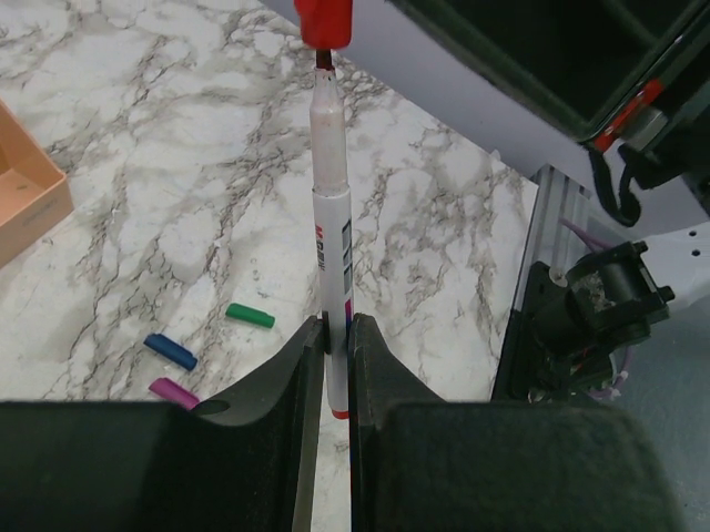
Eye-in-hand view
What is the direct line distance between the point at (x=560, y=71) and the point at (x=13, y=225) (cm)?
Best guess: 36.6 centimeters.

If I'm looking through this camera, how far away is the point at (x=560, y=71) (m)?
Roughly 0.097 meters from the viewpoint.

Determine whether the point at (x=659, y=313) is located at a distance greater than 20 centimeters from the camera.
yes

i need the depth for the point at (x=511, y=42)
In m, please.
0.091 meters, roughly.

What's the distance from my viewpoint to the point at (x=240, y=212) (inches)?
The depth is 17.0 inches.

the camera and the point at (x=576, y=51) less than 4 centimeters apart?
no

